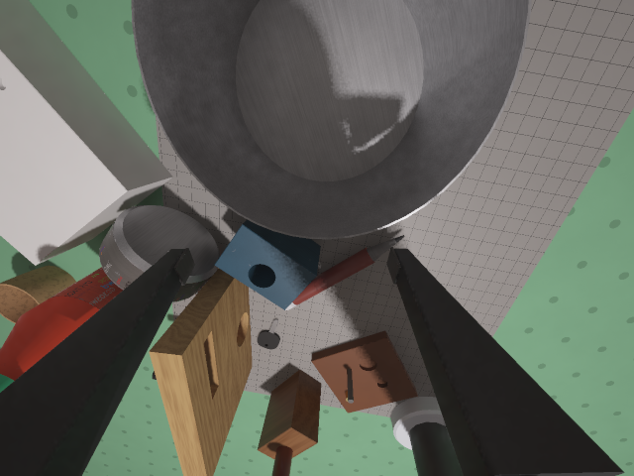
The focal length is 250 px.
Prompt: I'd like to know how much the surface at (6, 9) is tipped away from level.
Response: 90 deg

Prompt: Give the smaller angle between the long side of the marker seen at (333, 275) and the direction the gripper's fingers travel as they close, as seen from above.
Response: 36 deg

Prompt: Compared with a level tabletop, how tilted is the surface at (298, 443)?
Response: 0 deg

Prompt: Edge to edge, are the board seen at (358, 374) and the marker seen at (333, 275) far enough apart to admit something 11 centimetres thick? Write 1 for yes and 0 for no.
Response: 0

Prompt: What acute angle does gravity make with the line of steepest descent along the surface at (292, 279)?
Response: 90 deg

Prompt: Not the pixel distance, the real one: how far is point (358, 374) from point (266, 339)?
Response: 12 centimetres

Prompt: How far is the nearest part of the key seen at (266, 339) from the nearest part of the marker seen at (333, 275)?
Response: 3 centimetres

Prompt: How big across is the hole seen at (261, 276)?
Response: 2 centimetres

